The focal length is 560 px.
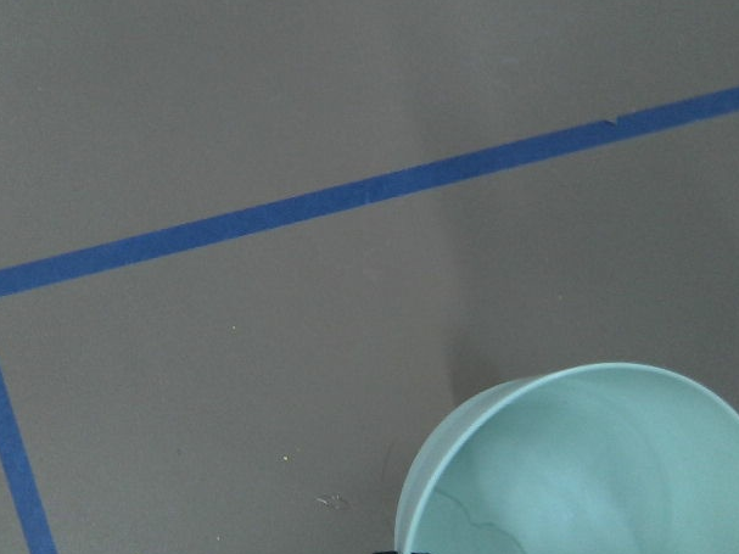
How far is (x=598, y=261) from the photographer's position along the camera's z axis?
0.806ft

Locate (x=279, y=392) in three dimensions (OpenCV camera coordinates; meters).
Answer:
(-0.038, 0.048, 0.235)

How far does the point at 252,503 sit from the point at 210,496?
1.8cm

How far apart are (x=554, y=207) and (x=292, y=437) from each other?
0.147 m

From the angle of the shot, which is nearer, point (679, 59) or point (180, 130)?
point (180, 130)

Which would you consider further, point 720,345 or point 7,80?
point 720,345

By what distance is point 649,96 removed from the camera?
0.242 metres

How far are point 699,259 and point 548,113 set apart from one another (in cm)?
9.4

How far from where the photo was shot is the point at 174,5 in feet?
0.713

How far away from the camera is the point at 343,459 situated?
0.240 metres

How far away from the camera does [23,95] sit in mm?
214

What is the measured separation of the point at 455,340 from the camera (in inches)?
9.50

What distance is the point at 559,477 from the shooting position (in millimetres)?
219

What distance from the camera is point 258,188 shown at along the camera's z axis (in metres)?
0.227

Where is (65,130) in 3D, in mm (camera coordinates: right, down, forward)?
(-118, -56, 217)

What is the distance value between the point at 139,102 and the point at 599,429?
0.711ft

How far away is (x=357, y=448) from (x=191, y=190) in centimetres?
12.7

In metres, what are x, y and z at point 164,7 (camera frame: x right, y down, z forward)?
(-0.079, -0.104, 0.217)

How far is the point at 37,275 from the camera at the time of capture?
0.220 meters

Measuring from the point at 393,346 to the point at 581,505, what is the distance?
0.311 ft

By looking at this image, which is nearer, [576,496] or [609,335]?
[576,496]
